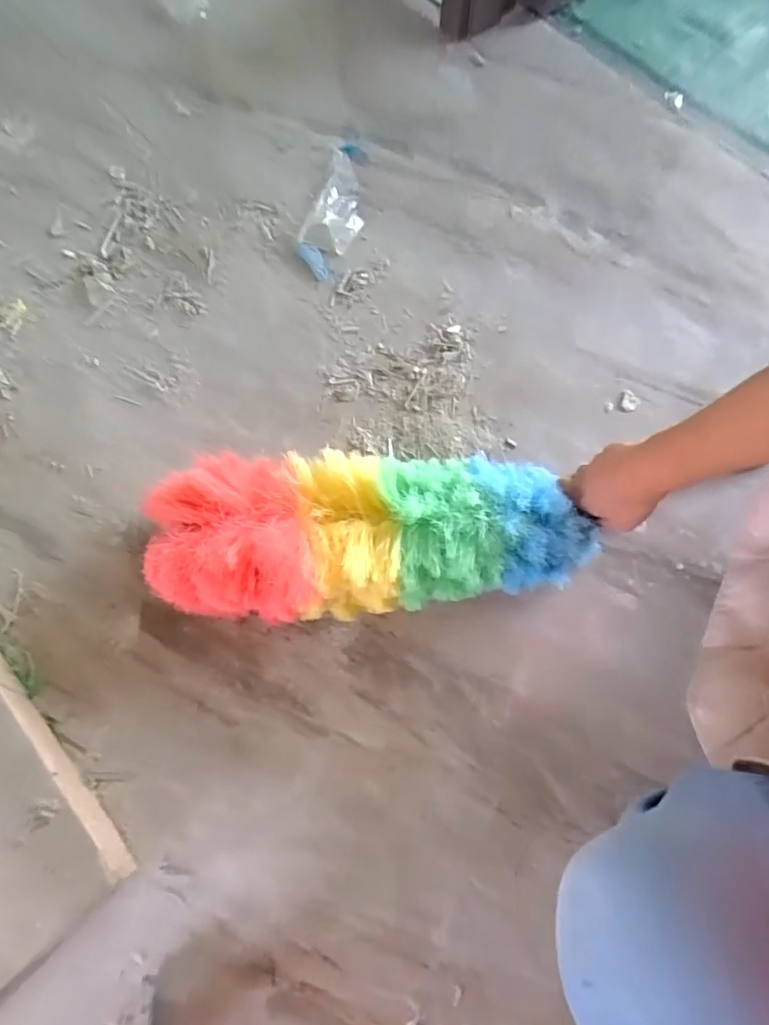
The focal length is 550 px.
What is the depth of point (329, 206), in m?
0.719
